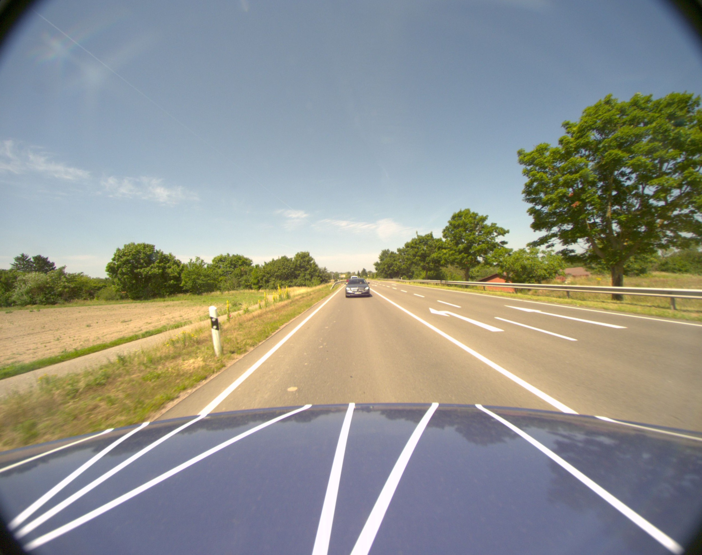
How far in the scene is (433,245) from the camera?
42426mm

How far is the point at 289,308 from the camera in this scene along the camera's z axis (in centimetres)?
1415

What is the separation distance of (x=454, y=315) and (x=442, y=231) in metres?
22.7

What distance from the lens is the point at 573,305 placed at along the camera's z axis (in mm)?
11016

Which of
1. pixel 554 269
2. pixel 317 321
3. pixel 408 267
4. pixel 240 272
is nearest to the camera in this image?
pixel 317 321

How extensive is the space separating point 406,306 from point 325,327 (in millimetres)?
6077

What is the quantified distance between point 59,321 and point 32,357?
63.4ft

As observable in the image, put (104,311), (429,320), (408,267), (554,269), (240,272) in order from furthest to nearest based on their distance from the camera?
(408,267)
(240,272)
(554,269)
(104,311)
(429,320)

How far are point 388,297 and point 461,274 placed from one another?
1506 inches

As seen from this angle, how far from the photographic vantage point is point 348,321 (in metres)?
9.28

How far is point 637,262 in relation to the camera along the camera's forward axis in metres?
36.7

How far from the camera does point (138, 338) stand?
43.0 ft

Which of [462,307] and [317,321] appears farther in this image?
[462,307]

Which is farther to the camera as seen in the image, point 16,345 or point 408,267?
point 408,267

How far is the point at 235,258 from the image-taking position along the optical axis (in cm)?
6689

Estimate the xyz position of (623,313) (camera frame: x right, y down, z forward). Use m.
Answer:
(9.59, 1.18, 8.72)

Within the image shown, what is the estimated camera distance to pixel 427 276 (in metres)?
44.0

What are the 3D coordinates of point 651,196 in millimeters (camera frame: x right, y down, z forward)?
(13111, -3650, 10797)

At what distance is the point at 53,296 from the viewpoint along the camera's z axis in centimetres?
4723

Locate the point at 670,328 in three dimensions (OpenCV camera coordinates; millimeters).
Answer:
(8522, 1299, 6595)

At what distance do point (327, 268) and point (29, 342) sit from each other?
61.8 m

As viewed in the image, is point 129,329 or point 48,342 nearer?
point 48,342

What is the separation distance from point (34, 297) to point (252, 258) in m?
40.9
